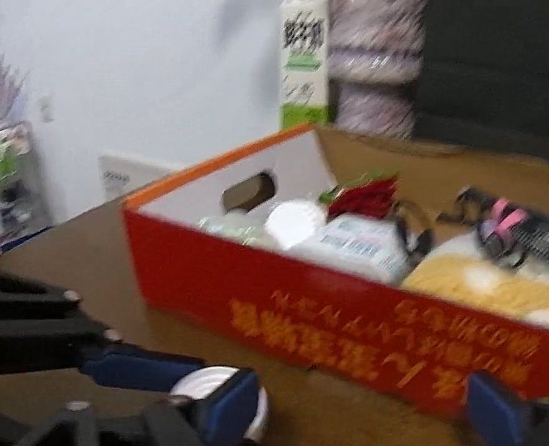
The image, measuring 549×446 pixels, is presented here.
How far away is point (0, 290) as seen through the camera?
6.61 inches

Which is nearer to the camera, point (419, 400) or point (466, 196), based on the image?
point (419, 400)

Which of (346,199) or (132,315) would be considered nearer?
(132,315)

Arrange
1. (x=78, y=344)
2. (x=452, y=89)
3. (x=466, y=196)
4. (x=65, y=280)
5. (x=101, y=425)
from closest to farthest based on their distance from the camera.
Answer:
(x=101, y=425)
(x=78, y=344)
(x=466, y=196)
(x=65, y=280)
(x=452, y=89)

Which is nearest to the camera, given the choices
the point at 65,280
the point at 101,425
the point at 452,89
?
the point at 101,425

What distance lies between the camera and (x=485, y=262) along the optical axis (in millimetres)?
212

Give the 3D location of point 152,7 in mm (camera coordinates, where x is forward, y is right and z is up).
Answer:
(959, -298, 493)

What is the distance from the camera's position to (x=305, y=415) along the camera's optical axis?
20.7cm

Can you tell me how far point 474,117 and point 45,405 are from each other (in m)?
0.50

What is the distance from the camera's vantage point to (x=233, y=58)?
2.803 feet

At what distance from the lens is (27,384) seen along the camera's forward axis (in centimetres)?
23.7

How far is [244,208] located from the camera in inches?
14.08

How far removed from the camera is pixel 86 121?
1303 mm

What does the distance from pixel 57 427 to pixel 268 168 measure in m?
0.32

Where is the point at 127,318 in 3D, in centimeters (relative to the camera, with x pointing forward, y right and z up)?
(29.2, -9.9, -6.0)

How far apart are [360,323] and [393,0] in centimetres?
45.5

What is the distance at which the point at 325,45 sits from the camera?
0.61 meters

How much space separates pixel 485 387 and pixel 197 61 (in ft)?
3.04

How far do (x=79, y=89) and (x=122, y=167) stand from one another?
309 mm

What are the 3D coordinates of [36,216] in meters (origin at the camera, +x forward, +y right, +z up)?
(1.732, -0.989, 0.049)

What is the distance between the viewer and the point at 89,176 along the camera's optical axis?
139.9 centimetres

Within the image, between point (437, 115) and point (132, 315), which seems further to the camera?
point (437, 115)

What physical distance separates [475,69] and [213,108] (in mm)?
583
